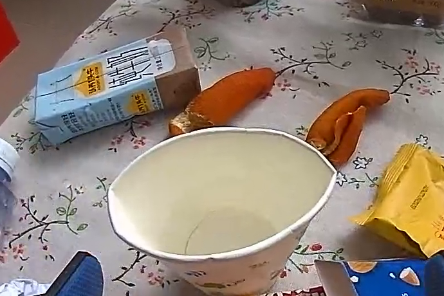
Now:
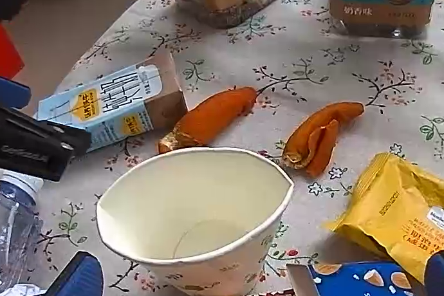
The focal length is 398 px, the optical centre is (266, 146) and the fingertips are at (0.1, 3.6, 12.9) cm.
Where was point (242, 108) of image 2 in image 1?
[259, 90]
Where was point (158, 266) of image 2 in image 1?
[181, 262]
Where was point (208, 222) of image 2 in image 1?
[233, 212]
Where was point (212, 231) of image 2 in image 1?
[238, 222]
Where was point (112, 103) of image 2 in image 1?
[119, 78]
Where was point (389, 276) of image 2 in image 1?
[424, 275]
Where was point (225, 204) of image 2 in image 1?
[254, 192]
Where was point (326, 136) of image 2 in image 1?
[353, 123]
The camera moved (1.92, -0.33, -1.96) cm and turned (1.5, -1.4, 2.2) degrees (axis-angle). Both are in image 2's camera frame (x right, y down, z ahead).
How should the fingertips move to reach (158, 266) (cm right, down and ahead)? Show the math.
Same point in image 1: (181, 262)
Lens distortion: too large to triangulate
Estimated depth ≈ 14.7 cm
Right of the camera ≈ -4.2 cm
Down from the camera ≈ 4.7 cm
From the fingertips = (right, down, depth) - fingertips = (-4.2, 4.7, 14.7) - (0.1, 3.6, 12.9) = (-4.3, 1.1, 1.8) cm
Between the fingers? maybe
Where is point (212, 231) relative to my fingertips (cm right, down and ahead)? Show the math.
Same point in image 1: (238, 222)
Lens distortion: small
Without the rotation = (238, 222) rotated by (-1.5, 1.4, -2.2) degrees = (251, 234)
Disparity in x = 251 - 212 = 39 px
Pixels from centre = 251 - 266 = -15 px
Depth = (focal length · move right - pixels from centre · move ahead) / disparity = (398 · 1.92 - (-15) · (-1.96)) / 39 = (764.16 - 29.4) / 39 = 734.76 / 39 = 18.8 cm
Right of the camera = (x - centre x) · depth / focal length = (212 - 266) · 18.8 / 398 = -2.6 cm
Down from the camera = (y - centre y) · depth / focal length = (231 - 146) · 18.8 / 398 = 4.0 cm
From the fingertips = (right, down, depth) - fingertips = (-2.6, 4.0, 18.8) - (0.1, 3.6, 12.9) = (-2.7, 0.4, 5.9) cm
Between the fingers? no
